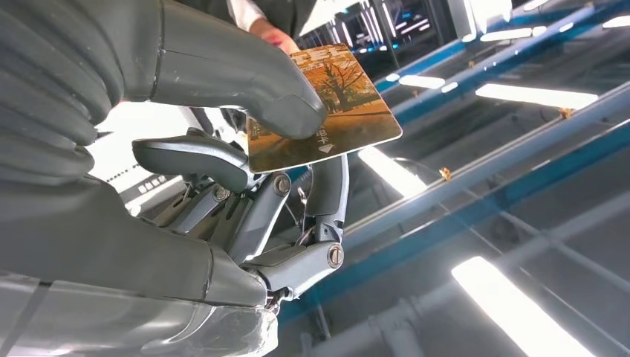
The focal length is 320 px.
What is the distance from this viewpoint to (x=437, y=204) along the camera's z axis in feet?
8.003

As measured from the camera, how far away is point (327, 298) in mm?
2424

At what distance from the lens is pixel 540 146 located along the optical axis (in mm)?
2330

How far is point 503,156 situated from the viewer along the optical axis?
2.337m

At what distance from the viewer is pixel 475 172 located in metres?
2.368

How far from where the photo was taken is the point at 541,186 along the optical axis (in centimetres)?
218.8

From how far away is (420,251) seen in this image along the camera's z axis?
7.580 feet

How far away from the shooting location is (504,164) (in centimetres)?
236.0
